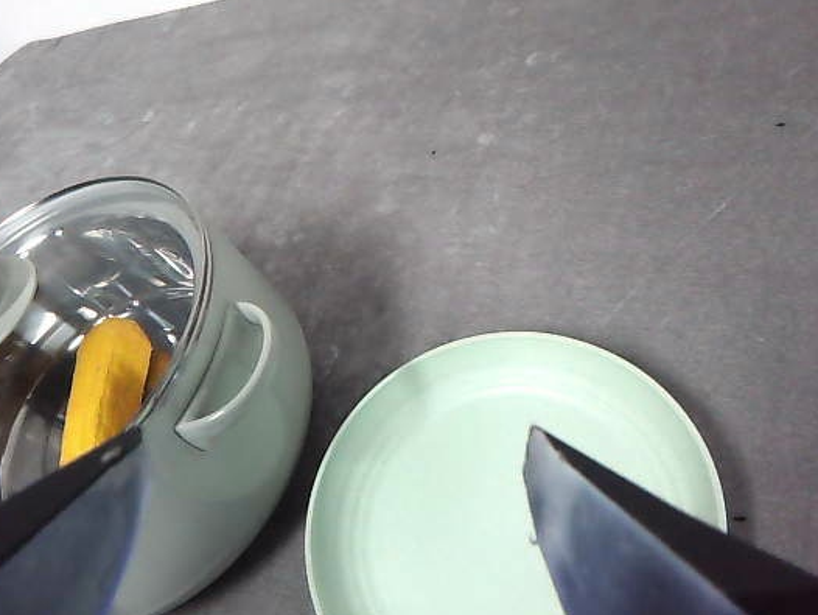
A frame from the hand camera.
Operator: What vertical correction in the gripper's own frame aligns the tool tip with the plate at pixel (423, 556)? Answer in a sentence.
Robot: The up/down move of the end effector in its own frame that lines it up with the plate at pixel (423, 556) is 0.177 m down.
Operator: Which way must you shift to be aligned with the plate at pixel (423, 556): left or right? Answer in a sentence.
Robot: The side of the gripper that the plate is on is the right.
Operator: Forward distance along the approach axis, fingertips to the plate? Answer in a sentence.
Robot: Depth-wise, along the approach, the plate lies in front of the fingers by 0.175 m.
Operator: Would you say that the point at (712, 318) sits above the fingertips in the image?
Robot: Yes.
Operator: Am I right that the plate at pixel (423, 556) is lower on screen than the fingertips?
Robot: Yes.
